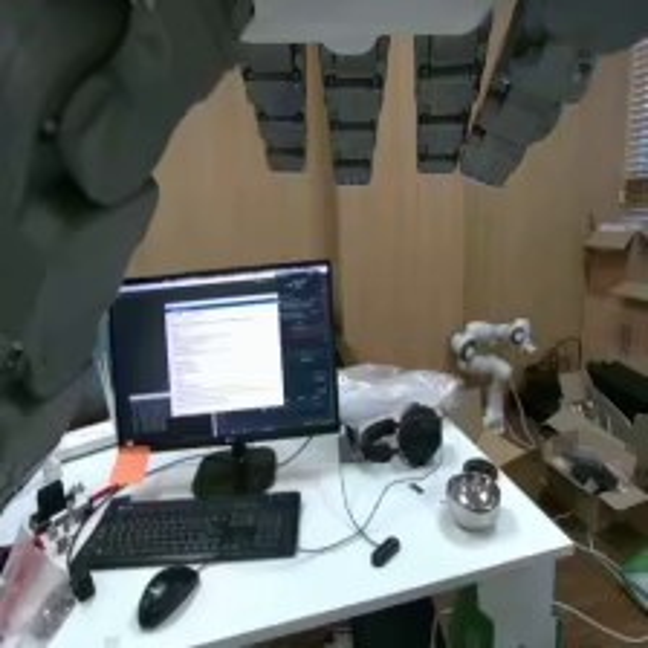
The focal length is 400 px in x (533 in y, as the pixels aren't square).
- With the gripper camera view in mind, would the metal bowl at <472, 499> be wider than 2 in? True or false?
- true
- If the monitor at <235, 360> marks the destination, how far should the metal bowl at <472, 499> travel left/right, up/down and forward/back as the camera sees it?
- left by 21 in, up by 8 in, forward by 7 in
